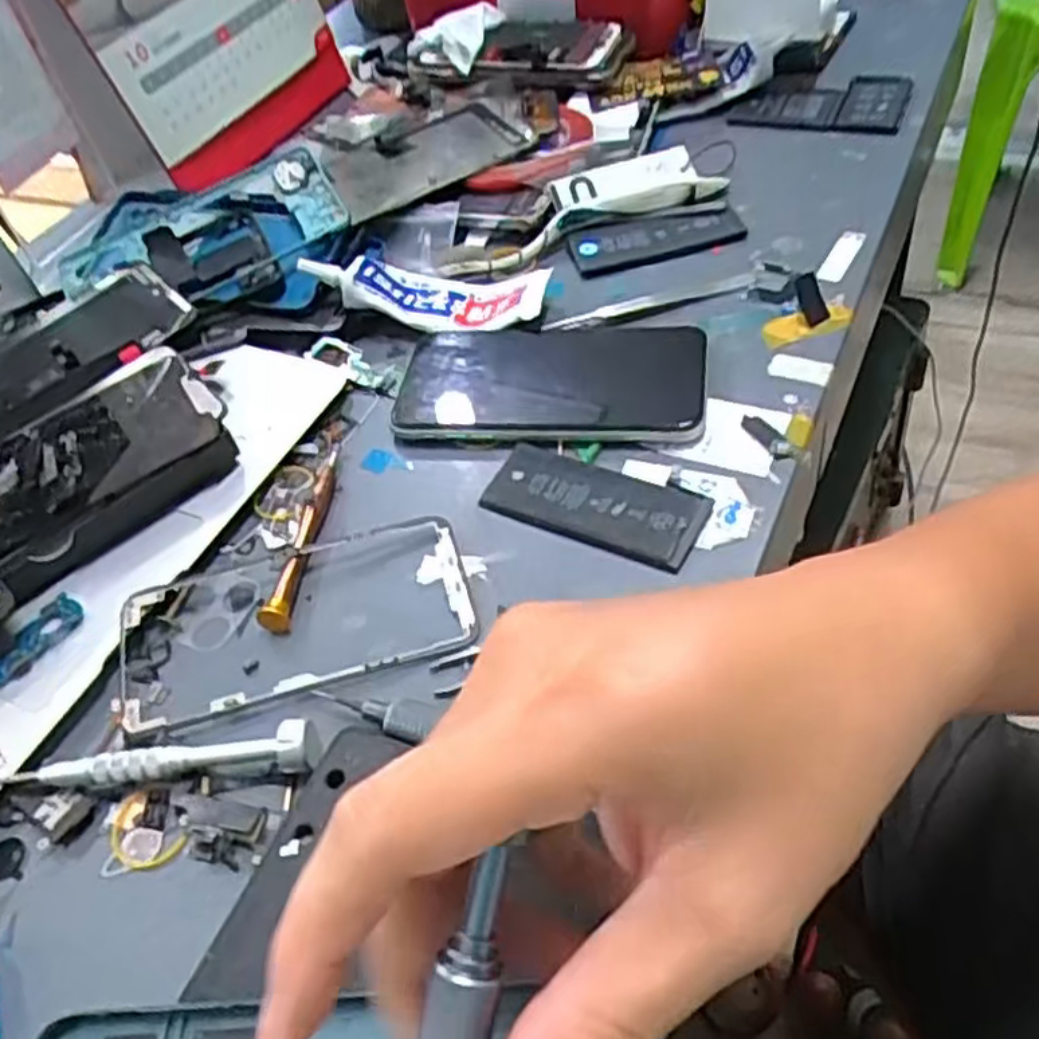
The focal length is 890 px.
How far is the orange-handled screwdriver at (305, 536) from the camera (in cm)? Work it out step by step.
Edges: (334, 443), (271, 633)
Real size parallel to the image plane ≈ 8.9 cm
Size in the image = √((334 - 271)² + (633 - 443)²) = 200 px
Distance = focal length · real size / size in the image = 890 · 8.9 / 200 = 39.6 cm
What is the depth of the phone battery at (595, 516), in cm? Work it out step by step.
Edges: (497, 472), (697, 538)
Real size parallel to the image plane ≈ 9.0 cm
Size in the image = √((697 - 497)² + (538 - 472)²) = 211 px
Distance = focal length · real size / size in the image = 890 · 9.0 / 211 = 38.0 cm
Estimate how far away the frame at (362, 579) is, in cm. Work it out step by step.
Edges: (118, 671), (468, 574)
Real size parallel to the image plane ≈ 14.8 cm
Size in the image = √((468 - 118)² + (671 - 574)²) = 363 px
Distance = focal length · real size / size in the image = 890 · 14.8 / 363 = 36.3 cm
